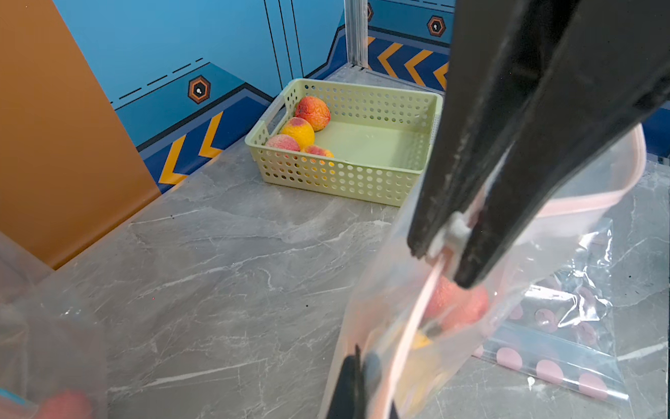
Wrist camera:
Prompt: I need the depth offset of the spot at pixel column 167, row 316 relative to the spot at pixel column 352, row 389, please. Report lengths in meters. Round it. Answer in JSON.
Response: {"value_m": 0.38}

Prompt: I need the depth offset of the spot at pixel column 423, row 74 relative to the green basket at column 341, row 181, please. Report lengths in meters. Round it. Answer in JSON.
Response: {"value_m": 0.31}

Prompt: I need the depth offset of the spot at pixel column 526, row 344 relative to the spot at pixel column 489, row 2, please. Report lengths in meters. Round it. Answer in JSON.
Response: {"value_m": 0.33}

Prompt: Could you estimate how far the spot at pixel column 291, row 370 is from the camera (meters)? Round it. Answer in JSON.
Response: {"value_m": 0.40}

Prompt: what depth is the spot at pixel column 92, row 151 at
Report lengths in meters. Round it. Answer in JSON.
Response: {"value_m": 0.52}

